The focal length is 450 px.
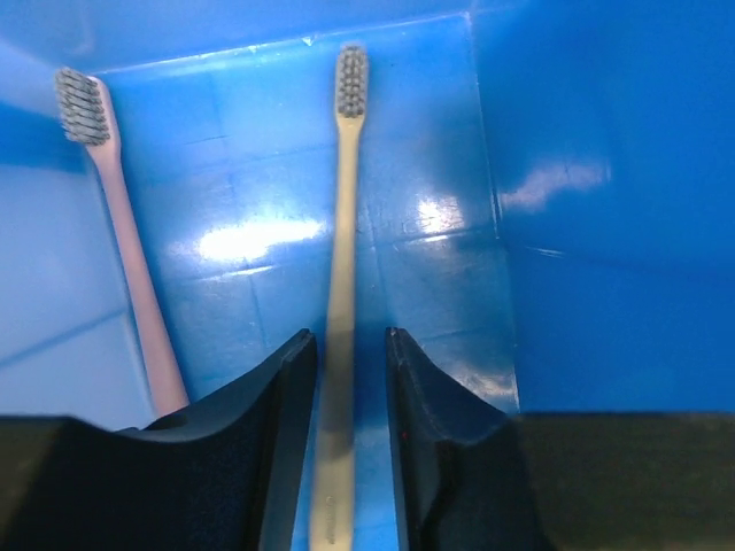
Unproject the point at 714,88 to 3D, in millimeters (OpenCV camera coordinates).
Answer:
(46, -26, 60)

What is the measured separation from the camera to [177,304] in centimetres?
14.5

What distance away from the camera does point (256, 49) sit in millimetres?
134

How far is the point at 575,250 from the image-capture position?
0.103 m

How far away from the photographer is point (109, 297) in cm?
13.5

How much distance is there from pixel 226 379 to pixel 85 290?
5.0cm

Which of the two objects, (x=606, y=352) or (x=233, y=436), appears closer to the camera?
(x=233, y=436)

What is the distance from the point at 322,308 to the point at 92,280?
2.68 inches

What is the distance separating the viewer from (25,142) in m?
0.112

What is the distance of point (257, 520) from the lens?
0.070m

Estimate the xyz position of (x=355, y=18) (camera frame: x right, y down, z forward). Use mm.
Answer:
(-5, -76, 129)

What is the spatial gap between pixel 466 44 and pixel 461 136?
0.027 metres

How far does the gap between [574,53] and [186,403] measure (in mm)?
145

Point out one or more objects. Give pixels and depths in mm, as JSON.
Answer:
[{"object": "beige toothbrush", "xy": [342, 230], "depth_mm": 142}, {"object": "pink toothbrush", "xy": [121, 241], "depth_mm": 136}]

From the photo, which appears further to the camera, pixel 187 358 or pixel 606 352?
pixel 187 358

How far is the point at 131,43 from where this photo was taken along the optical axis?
0.118 m

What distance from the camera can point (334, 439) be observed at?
0.494 ft

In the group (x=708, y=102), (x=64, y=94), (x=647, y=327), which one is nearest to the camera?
(x=708, y=102)
